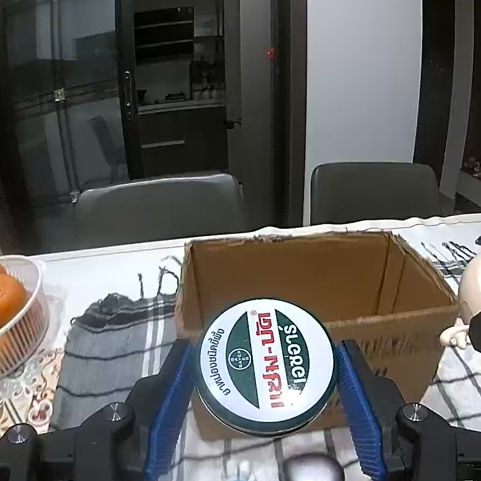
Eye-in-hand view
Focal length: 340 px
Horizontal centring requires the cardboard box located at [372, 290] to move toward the left.
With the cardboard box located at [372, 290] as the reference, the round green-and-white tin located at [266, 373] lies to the left in the picture.
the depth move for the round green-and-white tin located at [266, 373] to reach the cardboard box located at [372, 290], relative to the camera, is farther
